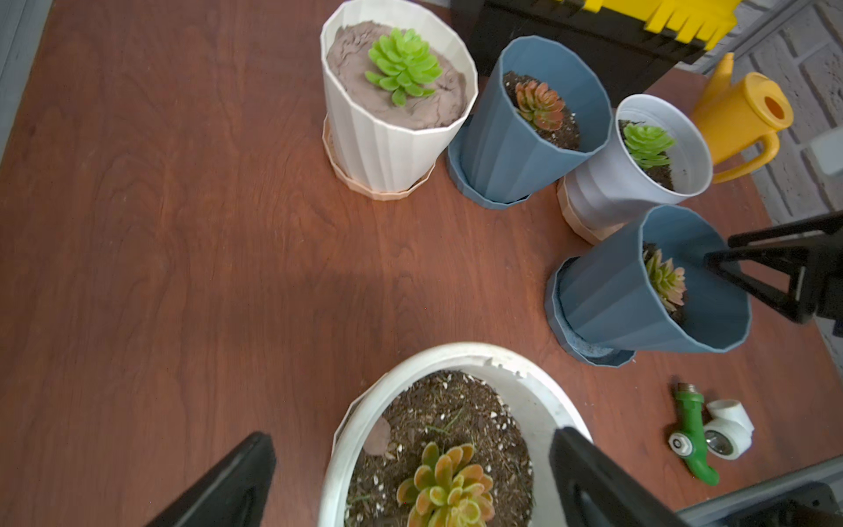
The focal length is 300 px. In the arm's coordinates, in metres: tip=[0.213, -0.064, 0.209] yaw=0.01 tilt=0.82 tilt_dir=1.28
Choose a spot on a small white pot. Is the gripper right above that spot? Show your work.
Small white pot: pixel (542, 409)
Where the gripper would land: (376, 412)
Gap right in the image ≈ 0.111 m
Gap up in the image ≈ -0.003 m
Image right, in the arm's axes = (cos(yaw), sin(yaw)) = (cos(0.01), sin(0.01)) = (1.000, 0.010)
Image up, in the arm's axes = (-sin(yaw), cos(yaw)) = (-0.010, 1.000)
Move = gap right * image right + gap up * image up = 0.111 * (1.000, 0.010) + (-0.003) * (-0.010, 1.000) = (0.111, -0.002) m
Goal = tip + move = (0.213, -0.064) + (0.111, -0.002) = (0.324, -0.066) m
Distance to move = sqrt(0.111^2 + (-0.002)^2) = 0.111 m
Lined up (within 0.02 m)? 0.111 >= 0.02, so no
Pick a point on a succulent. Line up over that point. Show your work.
Succulent: pixel (452, 500)
Where the gripper would land: (376, 412)
Gap right in the image ≈ 0.053 m
Gap up in the image ≈ -0.052 m
Image right, in the arm's axes = (cos(yaw), sin(yaw)) = (cos(0.01), sin(0.01)) = (1.000, 0.010)
Image up, in the arm's axes = (-sin(yaw), cos(yaw)) = (-0.010, 1.000)
Move = gap right * image right + gap up * image up = 0.053 * (1.000, 0.010) + (-0.052) * (-0.010, 1.000) = (0.054, -0.051) m
Goal = tip + move = (0.213, -0.064) + (0.054, -0.051) = (0.267, -0.115) m
Distance to move = sqrt(0.054^2 + (-0.051)^2) = 0.074 m
Lined up already (within 0.02 m)? 0.074 >= 0.02, so no
